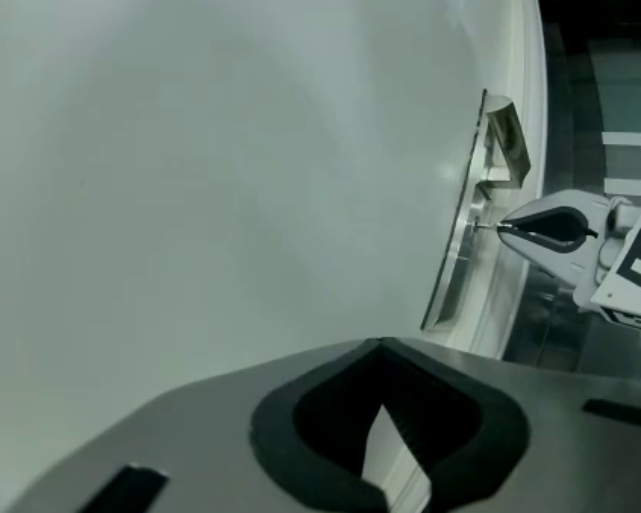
<question>Answer this for the image: the surface at <355, 325> closer to the camera than the surface at <194, 284>?</question>
<answer>No</answer>
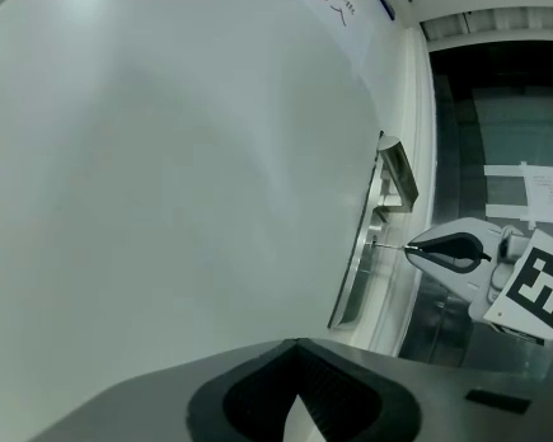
<question>Answer this for the image: the surface at <397, 87> closer to the camera than the surface at <216, 126>?</question>
<answer>No</answer>
